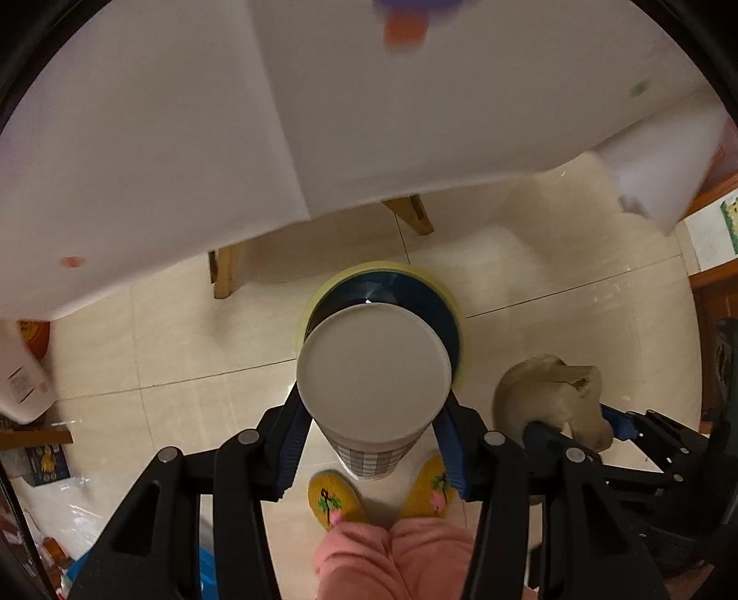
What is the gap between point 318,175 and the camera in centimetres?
11.9

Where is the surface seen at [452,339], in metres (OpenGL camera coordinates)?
(0.114, -0.037, -0.371)

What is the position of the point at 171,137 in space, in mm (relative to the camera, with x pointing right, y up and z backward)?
(-65, 58, -64)

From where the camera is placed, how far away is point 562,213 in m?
0.654

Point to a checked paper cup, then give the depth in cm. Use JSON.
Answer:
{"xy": [374, 374], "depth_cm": 9.4}

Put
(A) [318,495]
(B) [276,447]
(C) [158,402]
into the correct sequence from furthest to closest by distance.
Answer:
(C) [158,402]
(A) [318,495]
(B) [276,447]

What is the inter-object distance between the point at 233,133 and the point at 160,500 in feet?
0.373

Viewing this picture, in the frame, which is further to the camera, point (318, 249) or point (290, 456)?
point (318, 249)

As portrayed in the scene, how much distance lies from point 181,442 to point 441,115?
78.9 centimetres

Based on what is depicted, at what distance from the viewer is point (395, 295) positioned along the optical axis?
412mm

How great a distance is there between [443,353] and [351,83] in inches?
3.90

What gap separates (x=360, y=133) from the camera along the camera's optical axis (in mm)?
98

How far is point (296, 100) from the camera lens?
7.2cm

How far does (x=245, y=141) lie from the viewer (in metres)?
0.082

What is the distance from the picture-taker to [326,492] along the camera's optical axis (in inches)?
18.86

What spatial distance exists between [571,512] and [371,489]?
1.977ft

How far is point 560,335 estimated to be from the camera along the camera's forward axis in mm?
602

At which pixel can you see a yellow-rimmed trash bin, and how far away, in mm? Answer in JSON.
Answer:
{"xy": [443, 296], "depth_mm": 371}

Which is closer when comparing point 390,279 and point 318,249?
point 390,279
